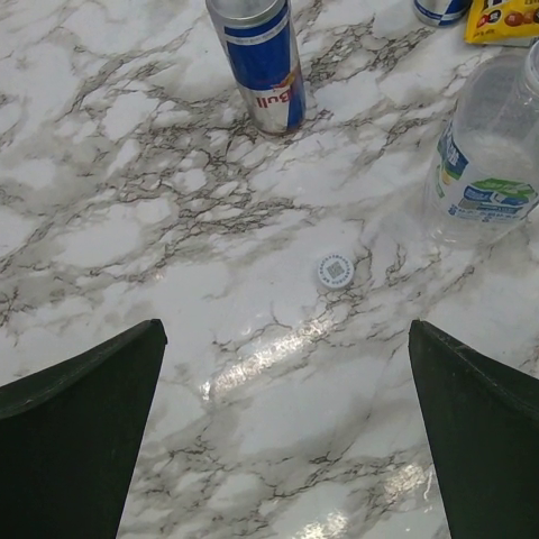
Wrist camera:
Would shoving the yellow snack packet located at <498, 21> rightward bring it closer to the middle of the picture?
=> no
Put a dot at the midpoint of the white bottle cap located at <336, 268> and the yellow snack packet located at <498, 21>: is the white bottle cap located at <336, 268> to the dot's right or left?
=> left
